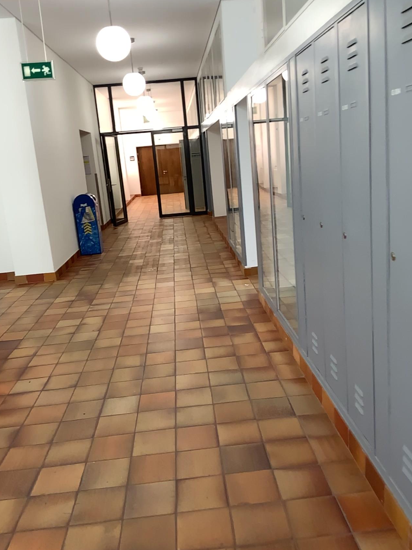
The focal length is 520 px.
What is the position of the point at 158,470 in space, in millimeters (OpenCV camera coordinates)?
(-249, 1029, 2754)

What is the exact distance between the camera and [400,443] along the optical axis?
2.12 meters

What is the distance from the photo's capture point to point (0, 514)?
2512 millimetres

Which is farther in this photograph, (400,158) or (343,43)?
(343,43)

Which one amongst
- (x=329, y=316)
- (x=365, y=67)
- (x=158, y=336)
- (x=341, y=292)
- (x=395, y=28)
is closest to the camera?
(x=395, y=28)

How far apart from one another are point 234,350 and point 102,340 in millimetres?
1255

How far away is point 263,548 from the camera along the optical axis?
2.17 meters

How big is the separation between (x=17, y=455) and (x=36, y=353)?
166cm

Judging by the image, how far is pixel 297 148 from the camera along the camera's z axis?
132 inches

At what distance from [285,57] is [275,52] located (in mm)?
128

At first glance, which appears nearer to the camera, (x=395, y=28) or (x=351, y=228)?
(x=395, y=28)

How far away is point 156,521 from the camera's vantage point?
2.38m

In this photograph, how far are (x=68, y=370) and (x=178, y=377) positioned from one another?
3.06 ft

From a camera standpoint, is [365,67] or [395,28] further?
[365,67]

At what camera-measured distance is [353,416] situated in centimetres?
271

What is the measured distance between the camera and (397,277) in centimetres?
198

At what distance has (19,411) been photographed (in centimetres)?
353

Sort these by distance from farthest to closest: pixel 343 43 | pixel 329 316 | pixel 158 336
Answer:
pixel 158 336
pixel 329 316
pixel 343 43

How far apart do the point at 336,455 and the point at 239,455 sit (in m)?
0.52

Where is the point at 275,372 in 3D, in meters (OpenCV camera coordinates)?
(0.52, 0.72, 3.84)

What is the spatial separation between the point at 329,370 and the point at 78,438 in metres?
1.56

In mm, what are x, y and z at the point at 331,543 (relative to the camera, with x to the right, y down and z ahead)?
(520, 1109, 2160)

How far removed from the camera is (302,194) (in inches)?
130
